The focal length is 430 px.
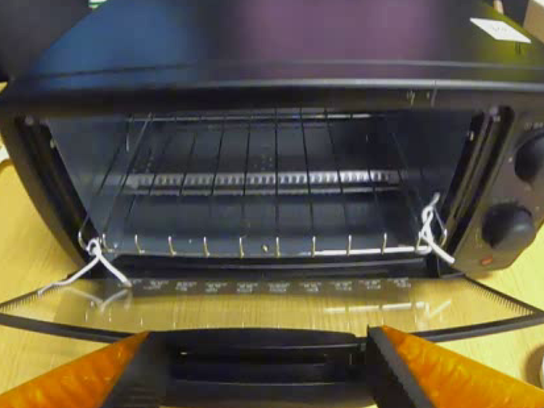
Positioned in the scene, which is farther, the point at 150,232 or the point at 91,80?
the point at 150,232

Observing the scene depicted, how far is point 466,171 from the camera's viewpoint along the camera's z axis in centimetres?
23.6

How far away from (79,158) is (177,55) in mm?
110

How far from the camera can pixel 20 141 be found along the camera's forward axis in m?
0.204

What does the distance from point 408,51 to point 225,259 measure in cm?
19.7

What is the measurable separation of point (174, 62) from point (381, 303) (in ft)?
0.792

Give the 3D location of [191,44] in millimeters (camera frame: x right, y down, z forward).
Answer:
(-43, -97, 212)

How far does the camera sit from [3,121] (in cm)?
19.2

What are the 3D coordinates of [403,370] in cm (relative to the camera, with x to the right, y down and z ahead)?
(3.9, 5.8, 11.7)

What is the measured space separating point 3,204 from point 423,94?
444 millimetres

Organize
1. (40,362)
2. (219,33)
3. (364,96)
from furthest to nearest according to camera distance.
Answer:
(40,362), (219,33), (364,96)

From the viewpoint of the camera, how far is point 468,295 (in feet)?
1.020

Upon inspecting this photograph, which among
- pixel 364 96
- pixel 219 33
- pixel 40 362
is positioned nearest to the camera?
pixel 364 96

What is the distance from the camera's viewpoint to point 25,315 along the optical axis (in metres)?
0.312

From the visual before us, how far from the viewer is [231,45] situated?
0.208 m

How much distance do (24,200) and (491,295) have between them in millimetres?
469

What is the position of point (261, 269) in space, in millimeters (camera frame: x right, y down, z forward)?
(-7, 53, 301)

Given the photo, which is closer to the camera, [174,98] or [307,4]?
[174,98]

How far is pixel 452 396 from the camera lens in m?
0.097

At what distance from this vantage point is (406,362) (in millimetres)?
121

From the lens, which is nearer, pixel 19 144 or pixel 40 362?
pixel 19 144

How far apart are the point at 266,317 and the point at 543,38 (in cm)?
50.0

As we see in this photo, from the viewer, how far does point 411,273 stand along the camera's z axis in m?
0.303
